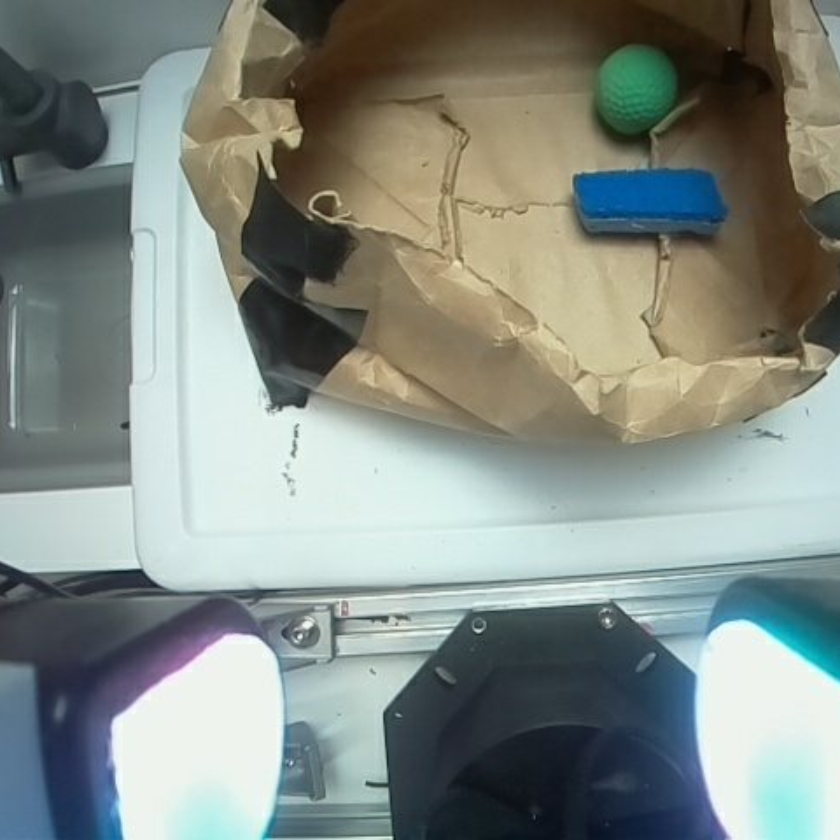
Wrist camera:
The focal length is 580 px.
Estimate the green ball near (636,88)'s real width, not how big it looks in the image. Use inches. 1.8 inches
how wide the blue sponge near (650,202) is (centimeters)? 3.2 centimeters
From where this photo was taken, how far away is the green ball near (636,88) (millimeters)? 285 millimeters
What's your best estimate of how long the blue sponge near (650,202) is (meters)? 0.075 meters
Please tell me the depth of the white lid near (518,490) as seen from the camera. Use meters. 0.296 meters
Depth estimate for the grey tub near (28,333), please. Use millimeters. 311 millimeters
